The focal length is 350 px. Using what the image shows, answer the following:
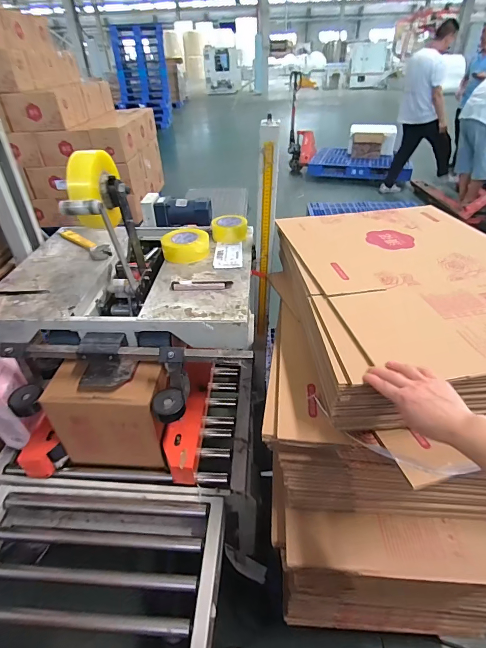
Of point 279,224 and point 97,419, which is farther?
point 279,224

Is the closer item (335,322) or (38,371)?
(335,322)

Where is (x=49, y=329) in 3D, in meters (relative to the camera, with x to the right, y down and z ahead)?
(-0.458, 0.013, 0.839)

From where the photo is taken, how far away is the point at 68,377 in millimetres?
846

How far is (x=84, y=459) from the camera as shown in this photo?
951 millimetres

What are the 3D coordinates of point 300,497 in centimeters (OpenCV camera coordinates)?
(11.3, 34.3, 69.9)

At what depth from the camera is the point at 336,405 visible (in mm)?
587

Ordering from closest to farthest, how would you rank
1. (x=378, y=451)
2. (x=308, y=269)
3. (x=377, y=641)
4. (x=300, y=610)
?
(x=378, y=451)
(x=308, y=269)
(x=300, y=610)
(x=377, y=641)

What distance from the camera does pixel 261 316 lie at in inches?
46.78

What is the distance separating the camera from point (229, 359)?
79.7cm

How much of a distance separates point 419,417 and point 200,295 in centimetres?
57.0

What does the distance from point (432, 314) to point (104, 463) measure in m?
0.880

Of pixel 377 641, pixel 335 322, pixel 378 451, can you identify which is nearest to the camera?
pixel 378 451

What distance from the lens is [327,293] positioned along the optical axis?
2.431 feet

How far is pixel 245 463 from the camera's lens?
979mm

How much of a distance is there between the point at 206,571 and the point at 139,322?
1.891 feet

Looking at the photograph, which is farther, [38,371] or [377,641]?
[377,641]

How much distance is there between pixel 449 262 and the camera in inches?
31.87

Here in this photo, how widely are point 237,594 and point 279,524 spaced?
24.59 inches

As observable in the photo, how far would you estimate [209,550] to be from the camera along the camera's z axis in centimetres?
81.4

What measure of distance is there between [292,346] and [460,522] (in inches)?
18.56

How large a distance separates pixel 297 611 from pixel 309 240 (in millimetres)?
986

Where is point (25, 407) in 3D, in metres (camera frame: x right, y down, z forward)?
(-0.498, 0.192, 0.812)
